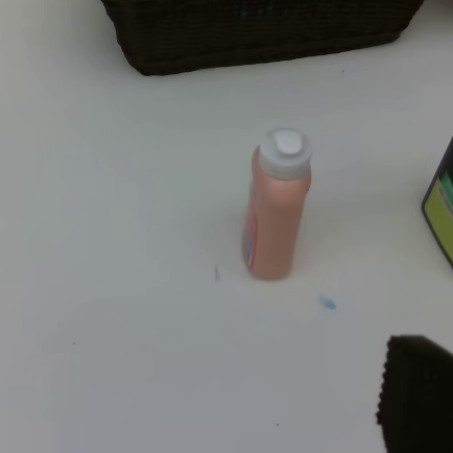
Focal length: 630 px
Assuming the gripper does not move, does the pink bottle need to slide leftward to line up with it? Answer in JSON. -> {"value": true}
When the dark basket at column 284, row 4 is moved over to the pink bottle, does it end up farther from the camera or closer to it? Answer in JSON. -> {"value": "closer"}
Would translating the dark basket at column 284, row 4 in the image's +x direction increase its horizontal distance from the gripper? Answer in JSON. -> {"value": true}
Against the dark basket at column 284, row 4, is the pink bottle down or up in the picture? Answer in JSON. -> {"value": "down"}
